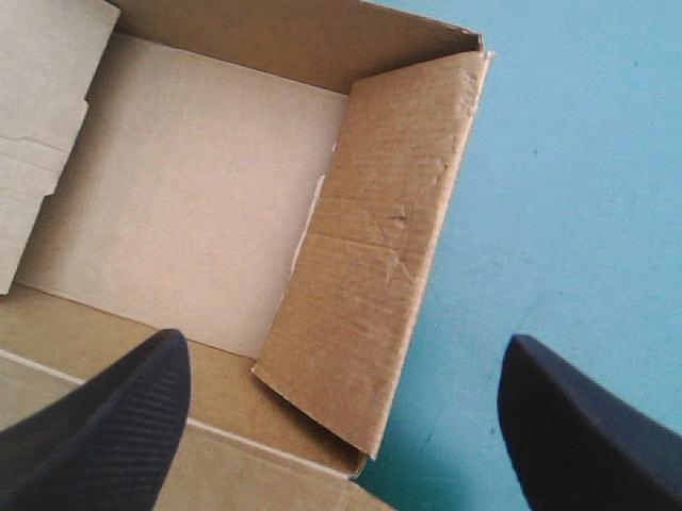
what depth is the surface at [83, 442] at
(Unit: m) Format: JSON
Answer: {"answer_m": 0.075}
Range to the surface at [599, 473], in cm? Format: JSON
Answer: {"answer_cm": 8.0}
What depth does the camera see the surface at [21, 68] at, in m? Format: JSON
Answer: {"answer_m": 0.270}
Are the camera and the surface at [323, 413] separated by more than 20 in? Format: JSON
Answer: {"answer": false}
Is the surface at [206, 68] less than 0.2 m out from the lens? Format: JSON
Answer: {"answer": false}
